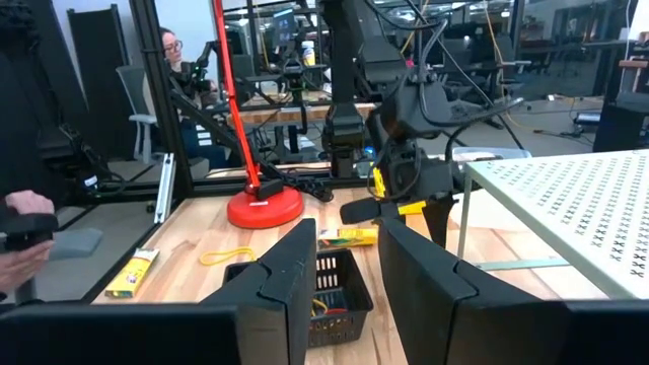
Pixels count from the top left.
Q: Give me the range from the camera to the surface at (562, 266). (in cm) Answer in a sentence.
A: From the lens, the surface at (562, 266) is about 44.3 cm away.
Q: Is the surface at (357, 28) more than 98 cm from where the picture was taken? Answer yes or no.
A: no
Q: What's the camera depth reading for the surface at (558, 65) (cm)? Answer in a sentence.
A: Measured from the camera, the surface at (558, 65) is 420.4 cm away.
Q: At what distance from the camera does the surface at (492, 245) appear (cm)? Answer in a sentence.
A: The camera sees the surface at (492, 245) at a depth of 49.4 cm.
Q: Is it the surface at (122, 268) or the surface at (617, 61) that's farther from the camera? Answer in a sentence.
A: Comparing the surface at (617, 61) and the surface at (122, 268), the more distant object is the surface at (617, 61).
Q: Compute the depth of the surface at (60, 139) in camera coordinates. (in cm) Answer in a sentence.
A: The distance from the camera to the surface at (60, 139) is 66.9 cm.
